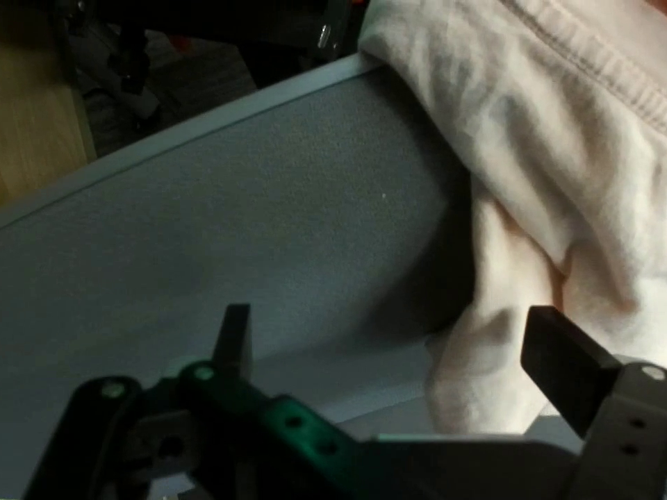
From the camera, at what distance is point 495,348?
0.573ft

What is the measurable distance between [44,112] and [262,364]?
1.635ft

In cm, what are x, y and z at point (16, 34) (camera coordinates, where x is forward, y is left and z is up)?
(57.7, 37.5, 25.6)

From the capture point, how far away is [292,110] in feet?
0.571

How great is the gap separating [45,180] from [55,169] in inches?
0.68

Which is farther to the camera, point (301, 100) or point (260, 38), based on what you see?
point (260, 38)

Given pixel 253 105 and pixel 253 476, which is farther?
pixel 253 105

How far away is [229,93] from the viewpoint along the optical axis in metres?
1.293

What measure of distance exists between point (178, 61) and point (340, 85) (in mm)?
1292

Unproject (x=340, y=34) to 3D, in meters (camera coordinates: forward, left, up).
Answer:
(0.394, -0.004, 0.166)

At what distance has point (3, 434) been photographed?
21.6 centimetres

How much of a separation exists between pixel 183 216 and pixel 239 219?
0.79 inches

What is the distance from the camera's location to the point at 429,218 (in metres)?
0.181

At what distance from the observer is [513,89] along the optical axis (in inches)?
5.82

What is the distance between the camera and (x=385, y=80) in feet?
0.566

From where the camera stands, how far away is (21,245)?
181mm

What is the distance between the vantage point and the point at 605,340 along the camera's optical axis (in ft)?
0.593

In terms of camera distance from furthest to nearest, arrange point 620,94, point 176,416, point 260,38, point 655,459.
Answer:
point 260,38, point 620,94, point 176,416, point 655,459

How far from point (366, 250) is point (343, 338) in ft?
0.194

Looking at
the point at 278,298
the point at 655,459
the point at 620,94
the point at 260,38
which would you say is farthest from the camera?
the point at 260,38

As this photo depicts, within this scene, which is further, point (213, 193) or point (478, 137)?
point (213, 193)

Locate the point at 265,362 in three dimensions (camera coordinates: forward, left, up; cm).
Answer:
(22.2, 3.0, -4.9)

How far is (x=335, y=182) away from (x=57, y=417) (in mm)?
164
